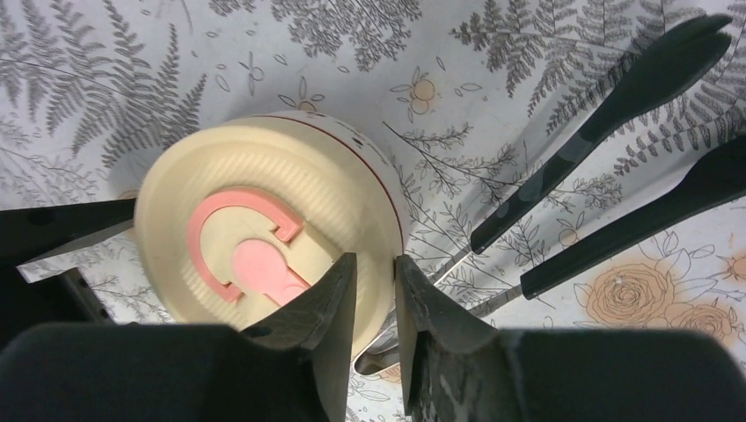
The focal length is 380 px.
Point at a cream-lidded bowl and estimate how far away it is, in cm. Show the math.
Pixel: (270, 195)
Opposite edges: (139, 195), (402, 248)
Apparent size = √((402 - 139)² + (248 - 195)²) = 268 px
Actual size ≈ 11.2 cm
Distance = focal length × actual size / apparent size = 380 × 11.2 / 268 = 15.9 cm
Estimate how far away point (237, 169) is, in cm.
14.7
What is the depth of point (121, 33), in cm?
20.0
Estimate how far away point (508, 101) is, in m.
0.178
